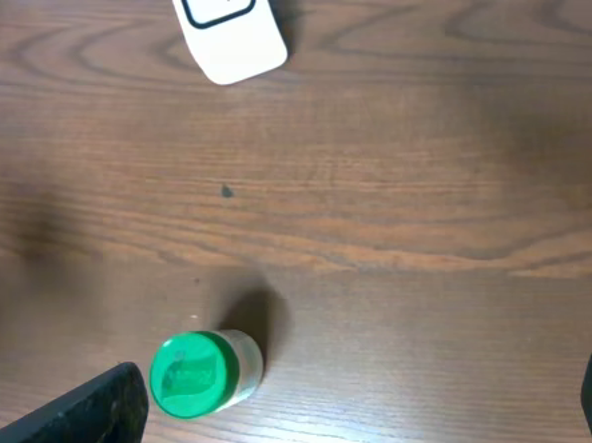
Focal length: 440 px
Q1. How far must the arm move sideways so the gripper is aligned with the green lid? Give it in centimeters.
A1. Best guess: 11.9 centimetres left.

Q2. Along the approach axis only, how far from the fingertips to the green lid? Give it in centimeters.
A2. About 17.5 centimetres.

